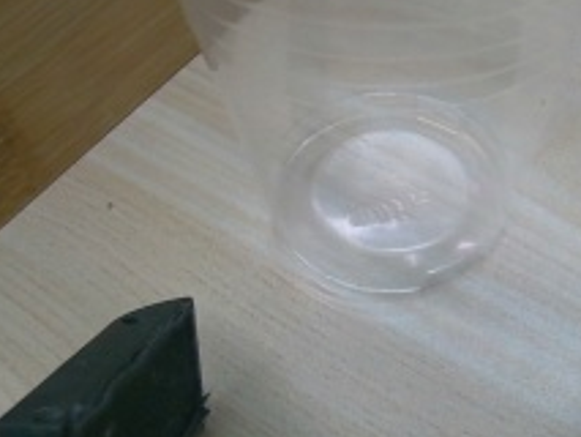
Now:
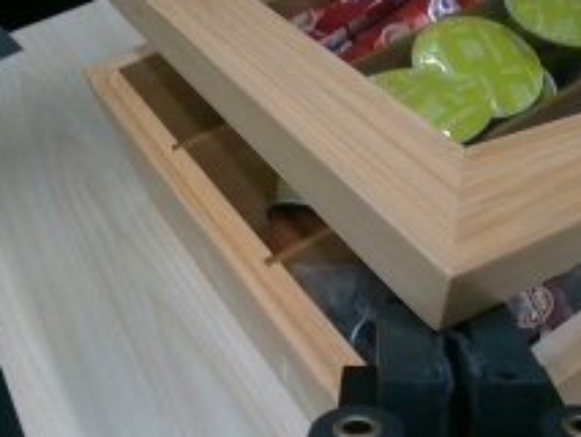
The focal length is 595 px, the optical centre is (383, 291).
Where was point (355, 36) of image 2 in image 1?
out of view
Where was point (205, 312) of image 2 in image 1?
out of view
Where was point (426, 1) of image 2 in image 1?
out of view
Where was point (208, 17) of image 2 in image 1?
out of view
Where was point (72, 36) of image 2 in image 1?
out of view
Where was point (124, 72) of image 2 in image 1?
out of view
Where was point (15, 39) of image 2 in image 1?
out of view
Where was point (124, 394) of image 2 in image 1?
out of view
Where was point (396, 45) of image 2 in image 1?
out of view
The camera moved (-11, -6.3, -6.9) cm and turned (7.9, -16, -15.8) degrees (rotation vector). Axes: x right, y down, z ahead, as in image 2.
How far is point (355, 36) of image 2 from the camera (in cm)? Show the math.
Same point in image 1: out of view, so can't triangulate
Estimated depth ≈ 25.0 cm
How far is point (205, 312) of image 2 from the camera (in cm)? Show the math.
Same point in image 1: out of view, so can't triangulate
Estimated depth ≈ 25.7 cm
